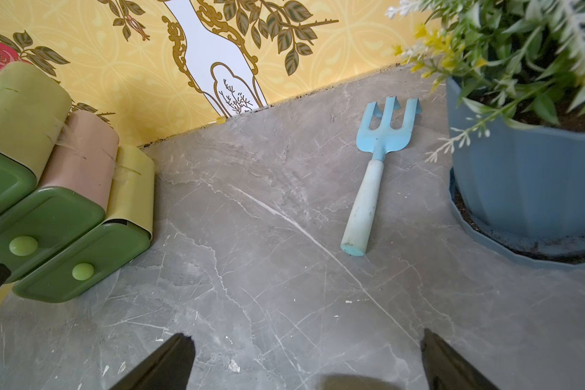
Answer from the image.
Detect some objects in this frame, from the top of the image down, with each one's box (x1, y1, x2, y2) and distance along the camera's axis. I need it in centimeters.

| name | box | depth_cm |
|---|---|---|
| green leafy plant | [214, 0, 339, 76] | 38.9 |
| blue garden hand fork | [341, 97, 422, 256] | 27.9 |
| yellow plastic object | [104, 145, 155, 237] | 38.2 |
| green drawer box | [13, 221, 150, 303] | 35.0 |
| yellow plastic object | [72, 263, 95, 281] | 35.1 |

